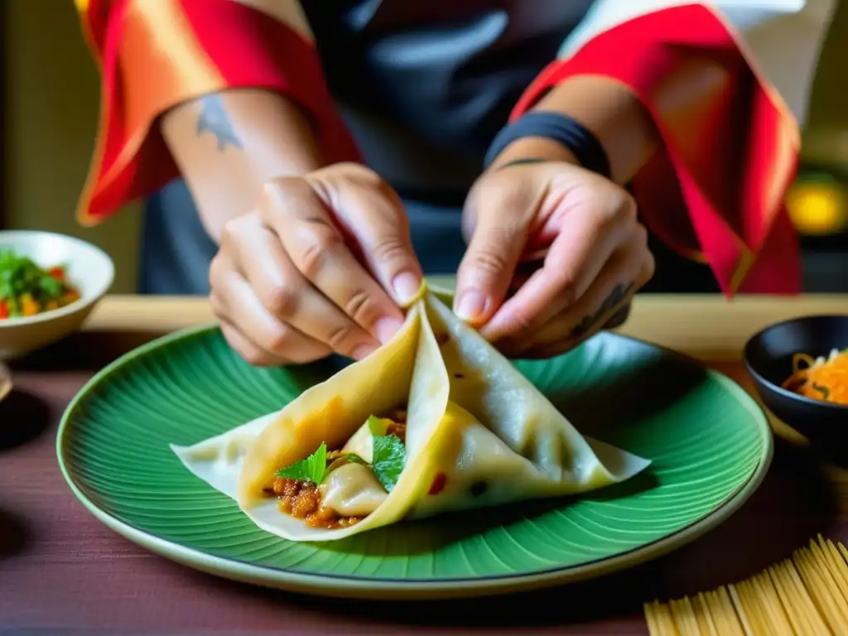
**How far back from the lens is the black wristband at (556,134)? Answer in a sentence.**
I'd say 74.7 cm.

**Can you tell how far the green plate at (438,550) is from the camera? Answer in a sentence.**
The depth is 55.2 cm.

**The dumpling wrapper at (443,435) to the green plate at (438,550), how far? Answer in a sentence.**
I get 5.3 cm.

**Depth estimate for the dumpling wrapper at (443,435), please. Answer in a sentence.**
I'd estimate 58.6 cm.

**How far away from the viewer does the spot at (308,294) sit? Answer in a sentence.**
The spot at (308,294) sits about 62.7 cm away.

